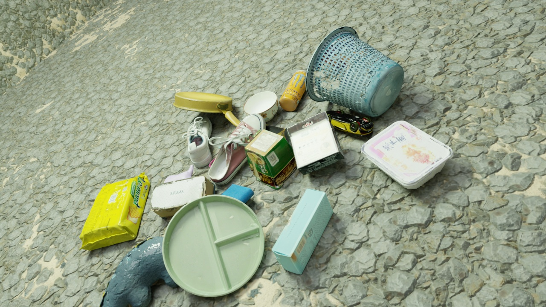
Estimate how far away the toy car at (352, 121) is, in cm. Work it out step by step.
Edges: (326, 113), (373, 125)
Physical size ~ 13.2 cm
Size in pixels = sqrt((373 - 326)**2 + (125 - 113)**2) = 49 px
Focal length ~ 390 px
Distance from the camera = focal length * physical size / size in pixels = 390 * 13.2 / 49 = 105.1 cm
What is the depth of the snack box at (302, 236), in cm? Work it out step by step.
Edges: (322, 191), (283, 268)
Physical size ~ 18.7 cm
Size in pixels = sqrt((322 - 283)**2 + (268 - 191)**2) = 86 px
Distance from the camera = focal length * physical size / size in pixels = 390 * 18.7 / 86 = 84.8 cm
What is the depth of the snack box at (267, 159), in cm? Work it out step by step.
Edges: (250, 141), (290, 174)
Physical size ~ 13.9 cm
Size in pixels = sqrt((290 - 250)**2 + (174 - 141)**2) = 52 px
Distance from the camera = focal length * physical size / size in pixels = 390 * 13.9 / 52 = 104.2 cm
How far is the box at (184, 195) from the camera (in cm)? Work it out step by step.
Edges: (152, 209), (209, 179)
Physical size ~ 17.7 cm
Size in pixels = sqrt((209 - 152)**2 + (209 - 179)**2) = 64 px
Distance from the camera = focal length * physical size / size in pixels = 390 * 17.7 / 64 = 107.9 cm
